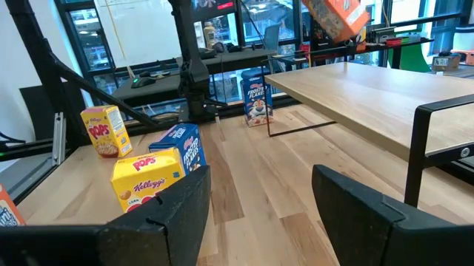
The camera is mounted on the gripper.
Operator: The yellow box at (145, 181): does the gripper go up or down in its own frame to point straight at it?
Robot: Down
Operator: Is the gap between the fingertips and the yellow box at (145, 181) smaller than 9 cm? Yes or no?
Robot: No
